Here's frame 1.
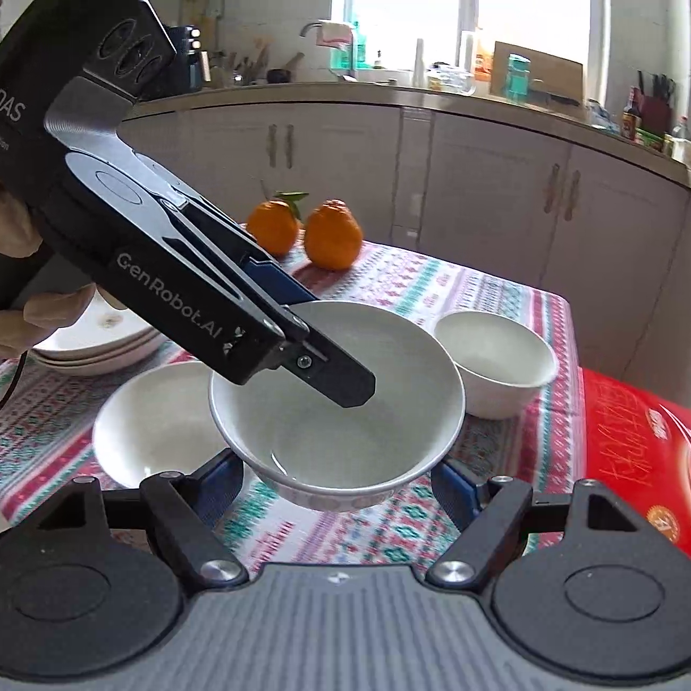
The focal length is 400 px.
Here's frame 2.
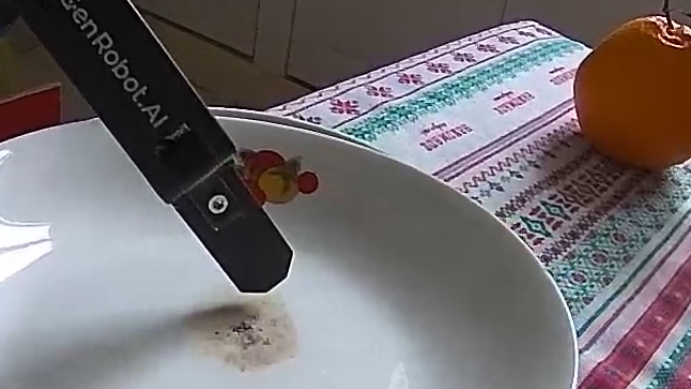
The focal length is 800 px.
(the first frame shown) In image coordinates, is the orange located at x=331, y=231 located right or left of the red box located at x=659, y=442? left
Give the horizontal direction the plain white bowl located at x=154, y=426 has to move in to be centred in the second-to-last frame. right
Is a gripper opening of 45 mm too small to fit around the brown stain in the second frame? No.
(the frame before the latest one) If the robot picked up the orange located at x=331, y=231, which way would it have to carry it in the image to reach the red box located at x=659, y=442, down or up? down
